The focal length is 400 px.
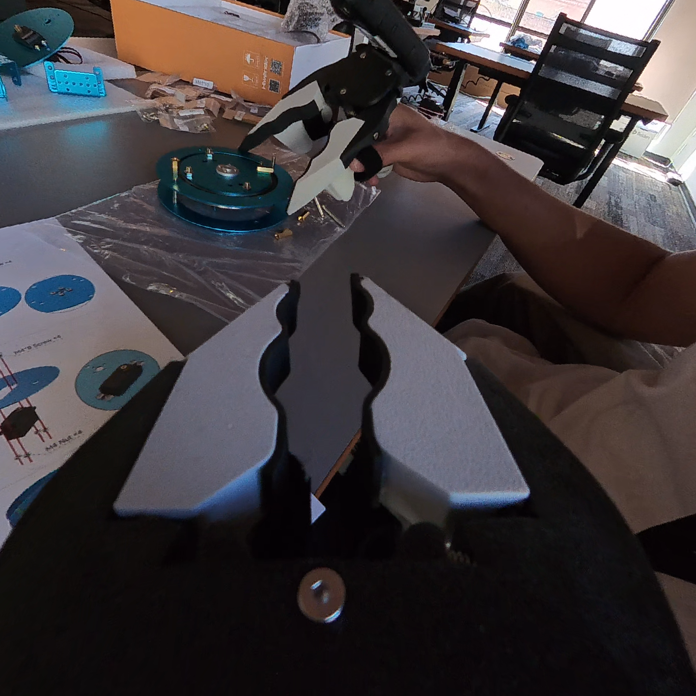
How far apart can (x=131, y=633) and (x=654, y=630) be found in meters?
0.065

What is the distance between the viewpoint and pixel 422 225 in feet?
1.386

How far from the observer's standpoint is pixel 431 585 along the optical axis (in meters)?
0.054

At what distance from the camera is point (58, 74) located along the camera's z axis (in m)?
0.405

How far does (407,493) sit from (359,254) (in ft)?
0.981

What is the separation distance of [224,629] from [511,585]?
0.036m

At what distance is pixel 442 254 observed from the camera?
38.6 cm

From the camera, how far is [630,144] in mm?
4531

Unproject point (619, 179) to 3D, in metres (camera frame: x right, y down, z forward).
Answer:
(2.576, -1.651, 3.802)

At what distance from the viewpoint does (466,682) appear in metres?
0.046

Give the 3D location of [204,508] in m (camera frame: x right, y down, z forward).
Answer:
(-0.023, 0.025, 0.065)

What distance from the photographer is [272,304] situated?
116mm

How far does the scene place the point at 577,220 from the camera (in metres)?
0.423

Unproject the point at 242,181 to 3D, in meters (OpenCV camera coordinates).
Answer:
(-0.095, -0.150, 0.336)

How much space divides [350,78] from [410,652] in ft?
1.333

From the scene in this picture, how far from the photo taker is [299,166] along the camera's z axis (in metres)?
0.451

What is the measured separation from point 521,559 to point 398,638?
23 millimetres
